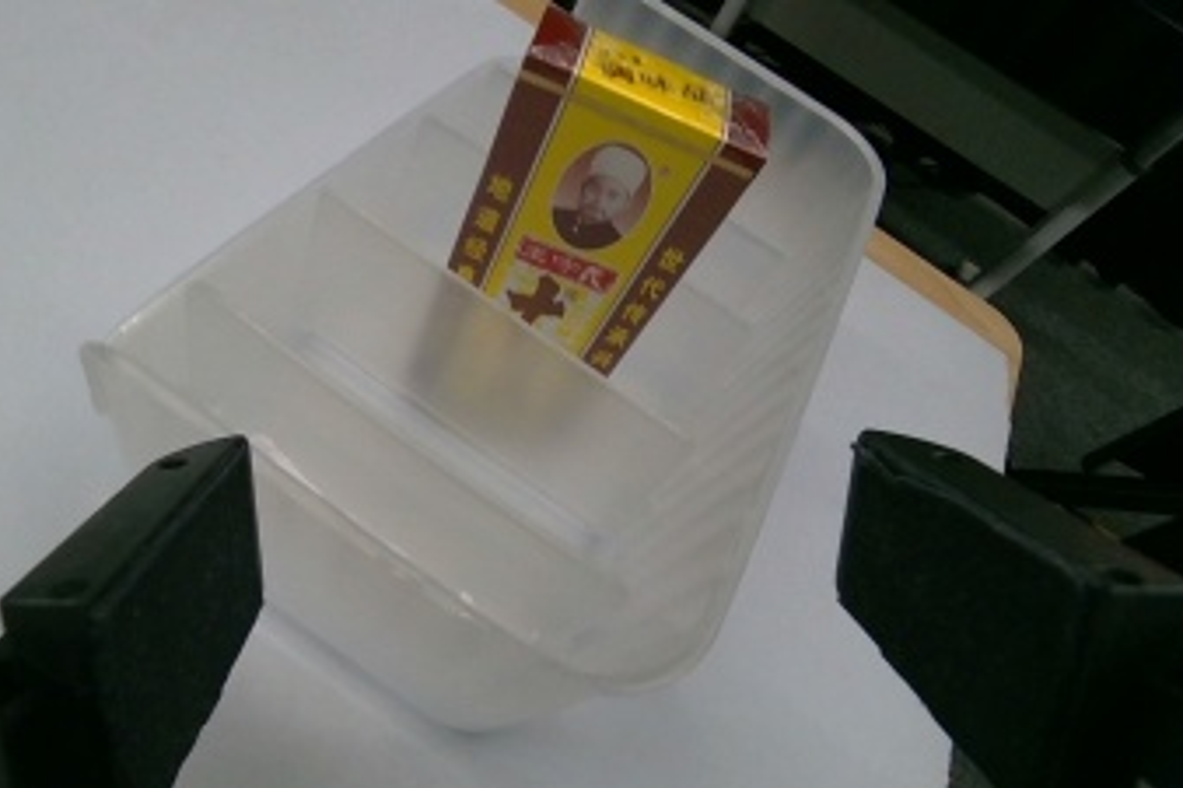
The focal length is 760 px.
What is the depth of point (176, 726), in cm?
7.4
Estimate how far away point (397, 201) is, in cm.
27.1
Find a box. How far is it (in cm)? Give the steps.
Location: (628, 148)
Opposite edges: (491, 149), (701, 246)
Apparent size = sqrt((701 - 491)^2 + (246 - 149)^2) = 231 px
Actual size: about 5.8 cm
Depth = focal length * actual size / apparent size = 760 * 5.8 / 231 = 19.1 cm
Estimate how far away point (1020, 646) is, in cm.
6.7
